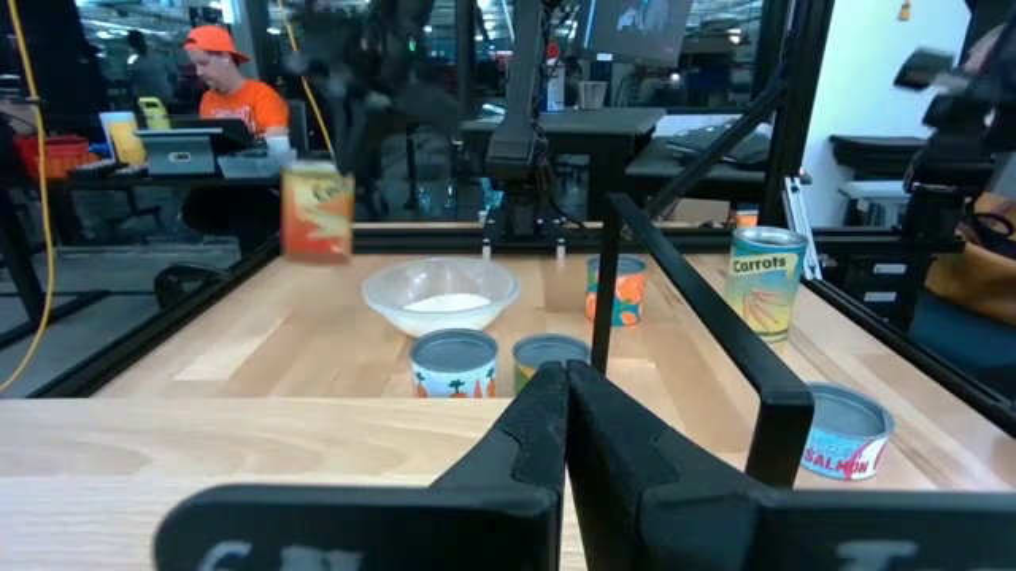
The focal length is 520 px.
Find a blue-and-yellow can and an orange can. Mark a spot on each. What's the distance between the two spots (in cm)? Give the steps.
Blue-and-yellow can: at (767, 248), depth: about 46.4 cm
Orange can: at (319, 191), depth: about 50.3 cm
Gap in the image plane: about 42.5 cm
Depth gap = 50.3 - 46.4 = 3.9 cm
Straight-line distance = sqrt(gap in the image plane^2 + depth gap^2) = sqrt(42.5^2 + 3.9^2) = 42.7 cm
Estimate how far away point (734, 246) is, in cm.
49.6
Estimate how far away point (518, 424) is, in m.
0.07
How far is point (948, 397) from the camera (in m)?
0.41
